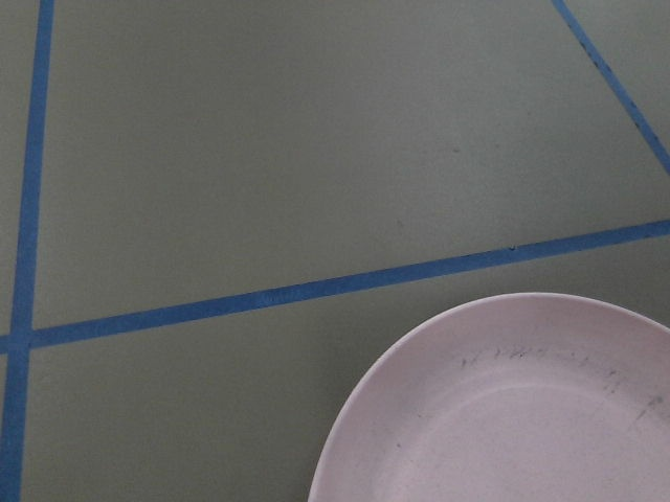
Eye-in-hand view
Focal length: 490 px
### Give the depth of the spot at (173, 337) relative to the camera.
around 9.7 inches

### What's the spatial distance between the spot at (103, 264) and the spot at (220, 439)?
around 4.5 inches

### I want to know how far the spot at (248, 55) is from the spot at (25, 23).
around 6.2 inches

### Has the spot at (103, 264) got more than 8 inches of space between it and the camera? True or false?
true

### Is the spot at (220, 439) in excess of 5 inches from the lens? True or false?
true

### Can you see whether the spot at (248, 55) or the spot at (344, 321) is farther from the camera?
the spot at (248, 55)

